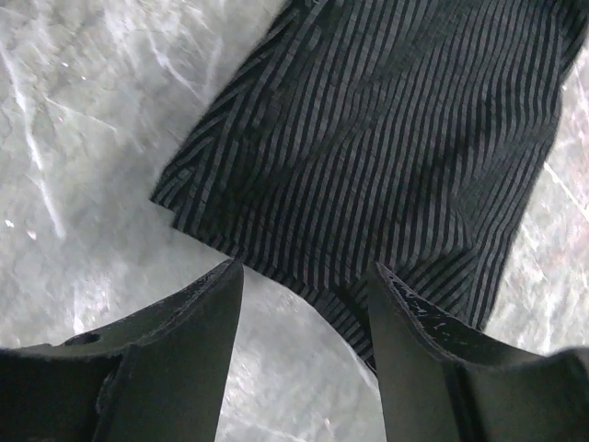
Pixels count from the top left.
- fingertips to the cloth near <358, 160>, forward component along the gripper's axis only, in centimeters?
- around 6.2 cm
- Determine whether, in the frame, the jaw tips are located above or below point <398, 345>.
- above
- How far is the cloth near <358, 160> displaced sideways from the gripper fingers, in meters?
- 0.023 m right
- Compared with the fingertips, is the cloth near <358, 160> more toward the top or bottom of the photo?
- top
